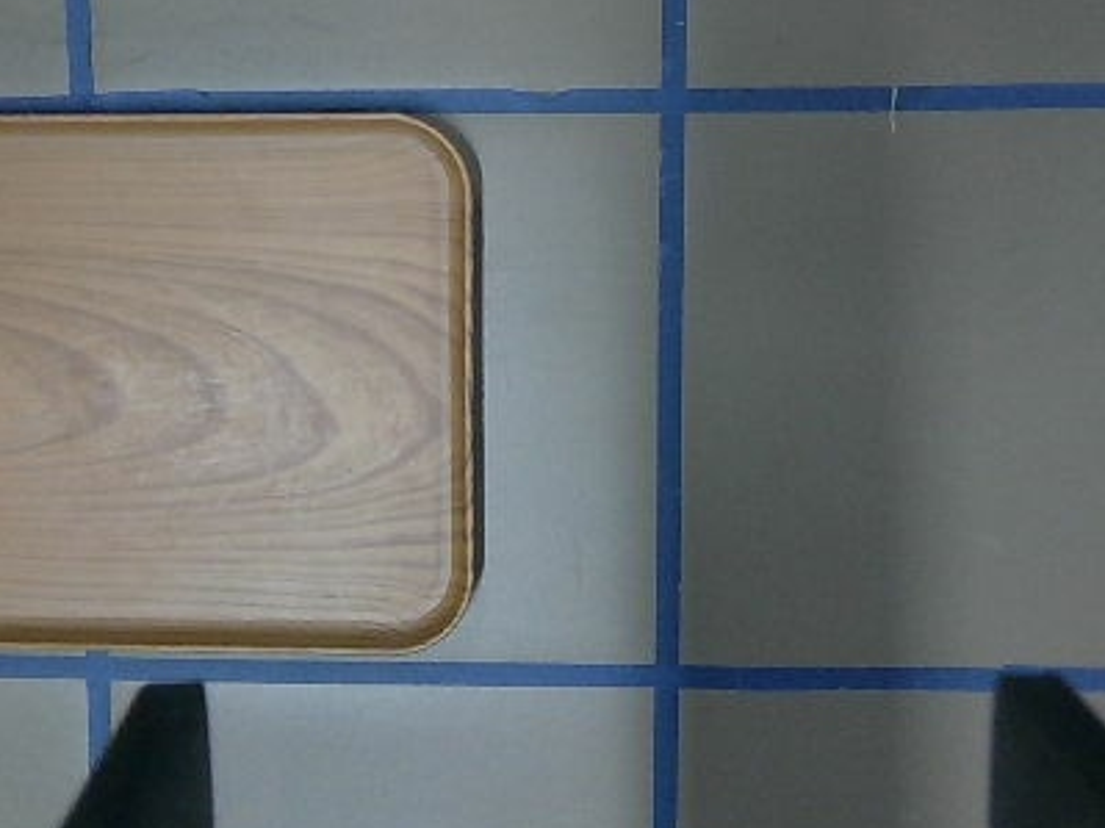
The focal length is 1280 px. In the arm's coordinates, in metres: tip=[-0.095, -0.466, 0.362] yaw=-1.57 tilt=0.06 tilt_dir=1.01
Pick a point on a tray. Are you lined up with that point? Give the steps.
Tray: pixel (92, 380)
Going straight down, the gripper lands at: (571, 323)
Gap right in the image: about -0.199 m
Gap up in the image: about -0.023 m
Image right, in the arm's axes = (cos(yaw), sin(yaw)) = (cos(-1.57), sin(-1.57)) = (0.001, -1.000)
Image up, in the arm's axes = (-sin(yaw), cos(yaw)) = (1.000, 0.001)
Move = gap right * image right + gap up * image up = -0.199 * (0.001, -1.000) + (-0.023) * (1.000, 0.001) = (-0.023, 0.199) m
Goal = tip + move = (-0.095, -0.466) + (-0.023, 0.199) = (-0.118, -0.267) m
Length of the move = sqrt((-0.023)^2 + 0.199^2) = 0.200 m
Lined up (within 0.02 m)? 0.200 >= 0.02, so no
